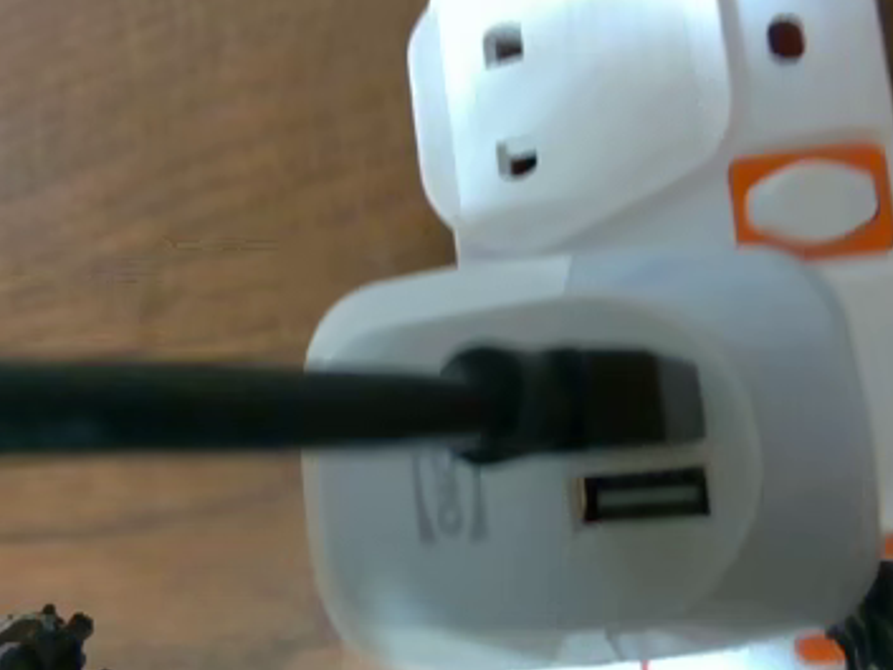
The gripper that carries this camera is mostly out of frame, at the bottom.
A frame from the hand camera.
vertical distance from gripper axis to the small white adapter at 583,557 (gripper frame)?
Up: 1.4 centimeters.

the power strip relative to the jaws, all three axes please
Right: 3.2 centimeters / up: 6.0 centimeters / forward: 5.5 centimeters.

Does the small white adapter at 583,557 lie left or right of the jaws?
Right.

